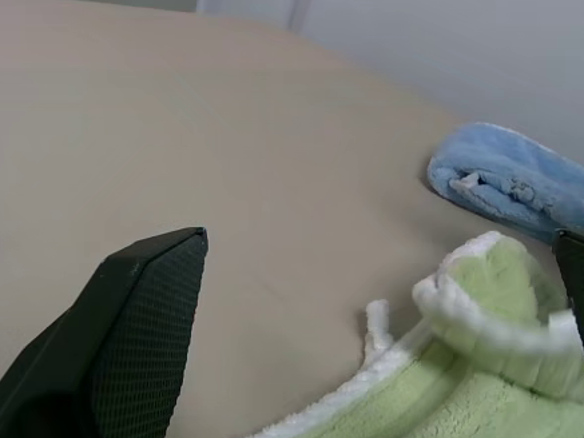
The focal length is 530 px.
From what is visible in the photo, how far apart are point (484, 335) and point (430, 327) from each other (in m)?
0.02

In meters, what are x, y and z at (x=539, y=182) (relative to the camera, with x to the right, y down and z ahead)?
(0.190, -0.028, 0.392)

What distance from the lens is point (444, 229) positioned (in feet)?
1.19

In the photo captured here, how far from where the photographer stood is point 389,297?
0.26 meters

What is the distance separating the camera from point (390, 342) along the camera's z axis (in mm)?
223

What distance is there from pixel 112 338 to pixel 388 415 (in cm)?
14.3

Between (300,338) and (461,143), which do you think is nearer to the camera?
(300,338)

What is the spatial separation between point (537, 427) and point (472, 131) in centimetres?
29.8

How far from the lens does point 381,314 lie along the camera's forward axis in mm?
236

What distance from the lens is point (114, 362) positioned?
0.218 ft

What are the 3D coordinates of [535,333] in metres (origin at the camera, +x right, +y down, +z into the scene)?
(0.096, 0.045, 0.203)

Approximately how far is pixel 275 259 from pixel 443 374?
0.10 meters

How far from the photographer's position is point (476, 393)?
7.76 inches

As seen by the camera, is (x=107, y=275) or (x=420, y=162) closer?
(x=107, y=275)

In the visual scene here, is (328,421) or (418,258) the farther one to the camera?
(418,258)

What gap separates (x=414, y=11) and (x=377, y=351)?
0.71 m

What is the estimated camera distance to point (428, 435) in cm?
17.3

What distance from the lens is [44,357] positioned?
0.210 ft

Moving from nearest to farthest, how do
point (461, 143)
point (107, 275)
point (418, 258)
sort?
point (107, 275) → point (418, 258) → point (461, 143)

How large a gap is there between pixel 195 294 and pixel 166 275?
0.02 metres

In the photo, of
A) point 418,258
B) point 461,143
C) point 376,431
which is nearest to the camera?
point 376,431

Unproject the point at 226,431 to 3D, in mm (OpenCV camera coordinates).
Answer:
(-21, 69, 174)

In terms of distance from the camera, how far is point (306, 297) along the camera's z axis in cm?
24.7
